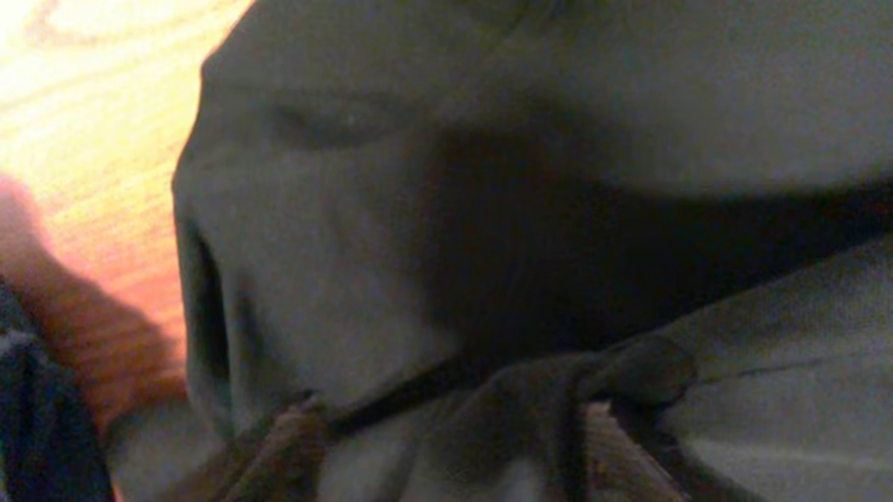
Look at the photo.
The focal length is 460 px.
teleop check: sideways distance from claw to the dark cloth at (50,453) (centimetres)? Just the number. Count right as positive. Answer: -17.9
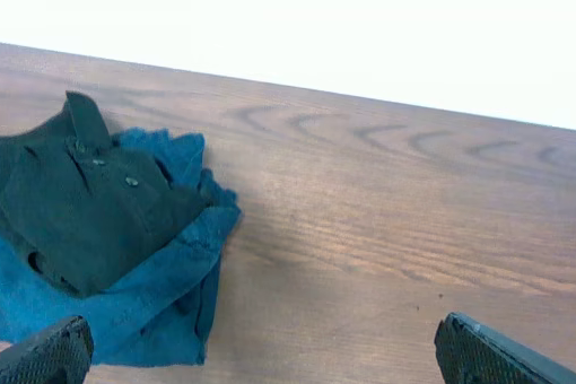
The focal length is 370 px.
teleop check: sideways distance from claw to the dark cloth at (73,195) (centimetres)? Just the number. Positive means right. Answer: -16.5
